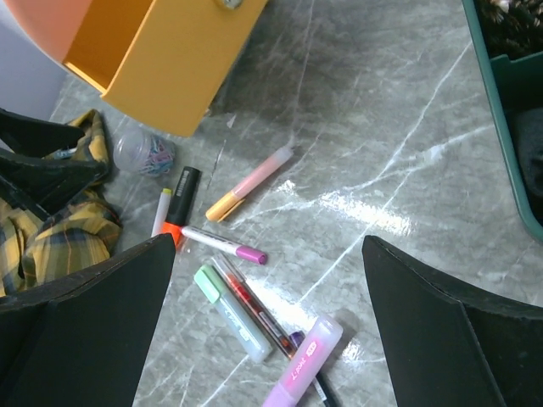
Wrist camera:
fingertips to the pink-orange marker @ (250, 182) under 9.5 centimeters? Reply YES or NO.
NO.

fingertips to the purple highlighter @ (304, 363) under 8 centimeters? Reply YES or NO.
NO.

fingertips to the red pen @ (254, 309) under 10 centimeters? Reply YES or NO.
NO.

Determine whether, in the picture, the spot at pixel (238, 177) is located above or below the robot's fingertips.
Above.

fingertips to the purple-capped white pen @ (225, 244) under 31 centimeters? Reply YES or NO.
YES.

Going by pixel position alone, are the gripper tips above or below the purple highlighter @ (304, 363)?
Above.

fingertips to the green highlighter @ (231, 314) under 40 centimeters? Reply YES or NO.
YES.

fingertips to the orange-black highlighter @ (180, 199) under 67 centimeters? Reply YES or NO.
YES.

